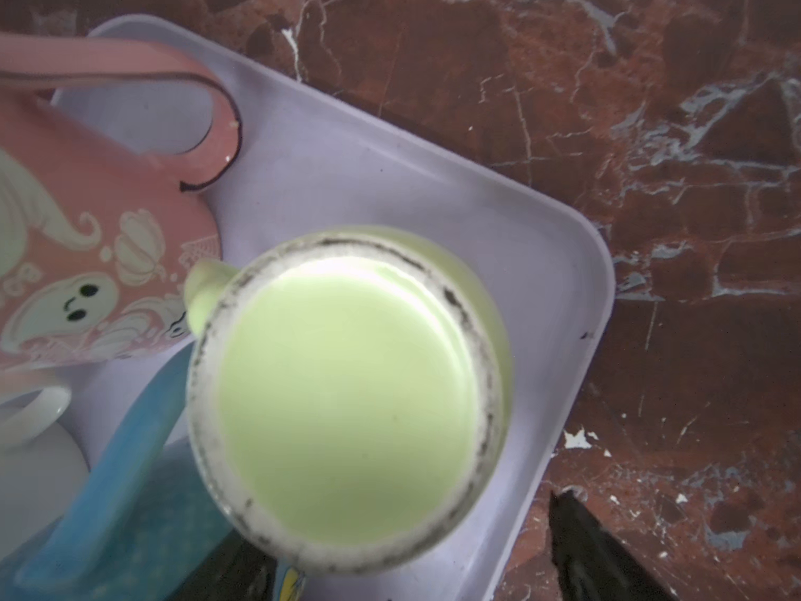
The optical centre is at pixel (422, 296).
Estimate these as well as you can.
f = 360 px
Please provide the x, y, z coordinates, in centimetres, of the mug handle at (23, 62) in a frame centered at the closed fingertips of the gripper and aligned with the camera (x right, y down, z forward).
(-9.9, -10.9, -0.2)
